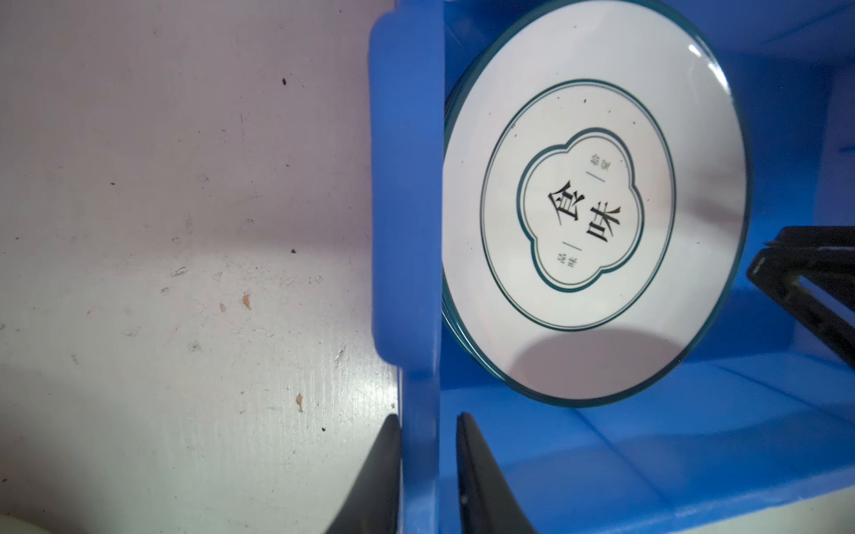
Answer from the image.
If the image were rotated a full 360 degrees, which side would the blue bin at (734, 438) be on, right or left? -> right
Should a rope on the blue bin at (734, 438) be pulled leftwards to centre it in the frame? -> yes
